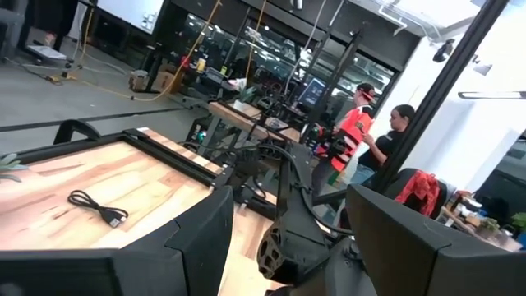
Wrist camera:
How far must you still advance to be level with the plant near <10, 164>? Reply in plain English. Looking down the gripper's axis, the fingertips are behind the plant near <10, 164> by 24.1 cm.
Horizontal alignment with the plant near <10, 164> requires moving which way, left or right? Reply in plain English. Relative to my fingers, the plant near <10, 164> is on my left.
